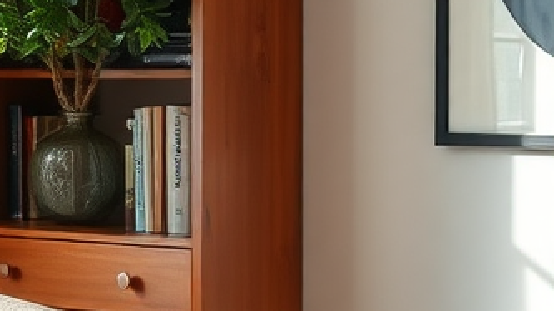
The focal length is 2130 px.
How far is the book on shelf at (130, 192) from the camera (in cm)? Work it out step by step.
Opposite edges: (129, 142), (129, 231)
Actual span ≈ 21.1 cm
Span in the image = 231 − 142 = 89 px
Distance = focal length × actual span / span in the image = 2130 × 21.1 / 89 = 505.0 cm
